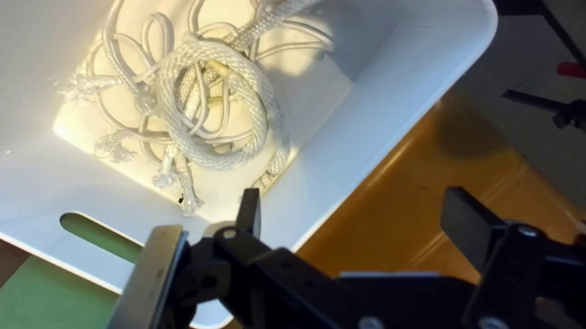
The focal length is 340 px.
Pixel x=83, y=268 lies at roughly 12 in from the camera.
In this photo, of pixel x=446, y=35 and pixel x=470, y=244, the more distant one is pixel x=446, y=35.
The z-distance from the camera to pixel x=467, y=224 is 5 in.
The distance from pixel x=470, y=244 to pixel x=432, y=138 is 13 in.
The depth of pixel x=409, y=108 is 11 in.
